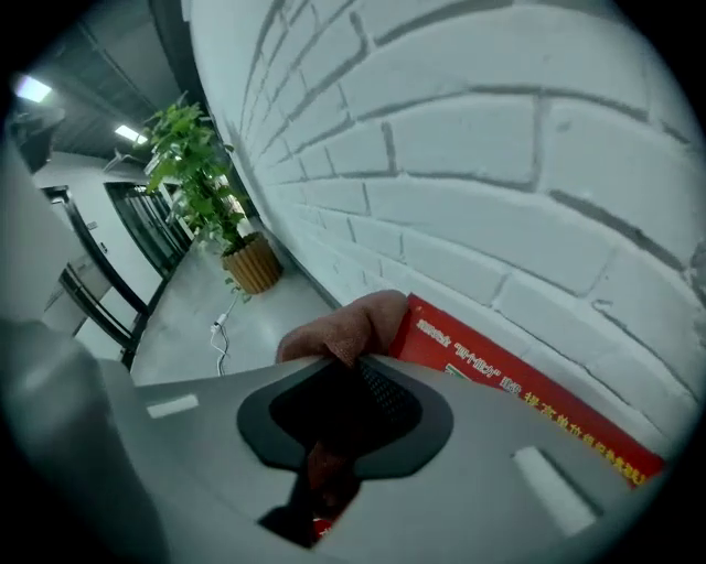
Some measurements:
[request] Which one is less deep in the scene, the box seen at 495,381 or the point at 290,220?
[reply] the box seen at 495,381
[request] The point at 392,256 is further than the cloth seen at 354,329 by how much (centimetres)? A rough figure will do. Write numbers in words.
[reply] thirteen centimetres
[request] Tell me how much more distant the point at 282,304 is than the point at 280,383. (Unit: centimetres) A rough figure will do. Write numbers in words.
[reply] ninety-eight centimetres
[request] Quick one: depth of the point at 337,195 (centimetres)? A rough figure will do. Write numbers in words.
[reply] twenty-six centimetres
[request] Give an estimate of the distance between the point at 269,285 and the cloth seen at 354,329. (Unit: centimetres) A rough figure will do. Write numbers in words.
[reply] one hundred thirty-one centimetres
[request] How much distance separates the camera from the point at 269,285 (centimetres)? A rough figure will do. Write numbers in words.
[reply] one hundred twenty-three centimetres
[request] Quick sanity check: the point at 213,350 more than 200 centimetres out from the camera?
[reply] no
